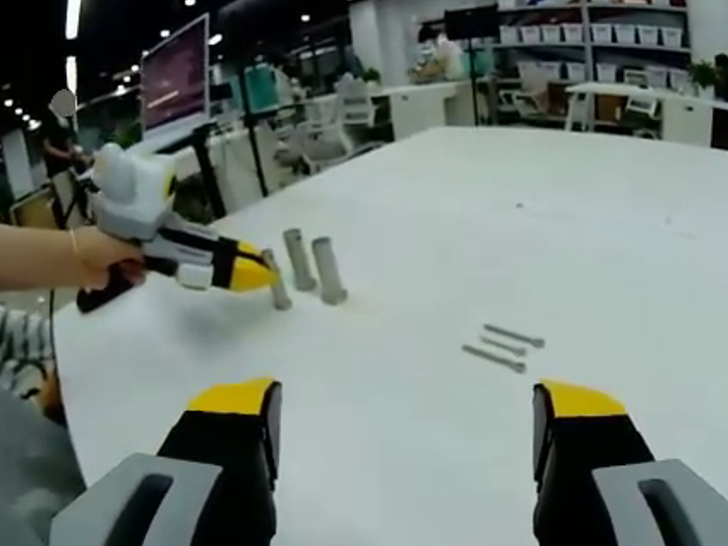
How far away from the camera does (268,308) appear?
36.7 centimetres

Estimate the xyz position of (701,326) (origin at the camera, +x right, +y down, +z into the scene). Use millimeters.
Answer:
(281, 58, 206)

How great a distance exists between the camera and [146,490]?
0.252 ft

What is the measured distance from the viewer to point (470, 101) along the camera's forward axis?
367.9cm

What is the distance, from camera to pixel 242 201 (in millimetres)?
2150

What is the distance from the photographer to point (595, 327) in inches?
9.86

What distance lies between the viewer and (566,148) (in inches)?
28.15

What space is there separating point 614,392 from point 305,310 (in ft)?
0.912

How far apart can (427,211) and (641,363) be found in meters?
0.370

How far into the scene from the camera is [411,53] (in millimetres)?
5197

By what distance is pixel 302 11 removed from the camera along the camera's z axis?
5329mm

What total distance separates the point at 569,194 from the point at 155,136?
3.082 ft

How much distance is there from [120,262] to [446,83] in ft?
14.696

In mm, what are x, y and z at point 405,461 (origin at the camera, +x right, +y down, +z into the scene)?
(22, 115, 198)

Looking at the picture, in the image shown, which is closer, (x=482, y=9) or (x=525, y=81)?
(x=482, y=9)

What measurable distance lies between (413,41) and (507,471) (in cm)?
636.1

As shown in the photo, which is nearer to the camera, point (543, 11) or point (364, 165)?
point (364, 165)

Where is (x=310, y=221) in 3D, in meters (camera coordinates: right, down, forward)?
(-0.083, -0.079, 0.558)

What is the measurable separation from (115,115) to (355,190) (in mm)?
5300

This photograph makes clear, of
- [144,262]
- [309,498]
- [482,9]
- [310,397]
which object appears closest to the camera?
[309,498]

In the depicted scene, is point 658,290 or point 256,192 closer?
point 658,290

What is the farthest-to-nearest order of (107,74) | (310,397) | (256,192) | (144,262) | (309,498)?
(107,74), (256,192), (144,262), (310,397), (309,498)

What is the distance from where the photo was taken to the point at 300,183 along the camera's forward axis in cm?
75.9
